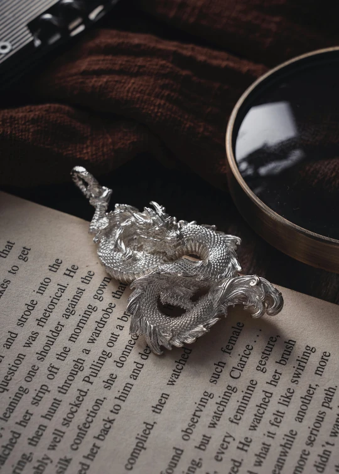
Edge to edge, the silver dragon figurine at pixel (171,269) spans 33 mm.
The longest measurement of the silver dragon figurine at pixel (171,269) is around 61 mm.
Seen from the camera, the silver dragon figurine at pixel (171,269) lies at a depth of 207 mm.
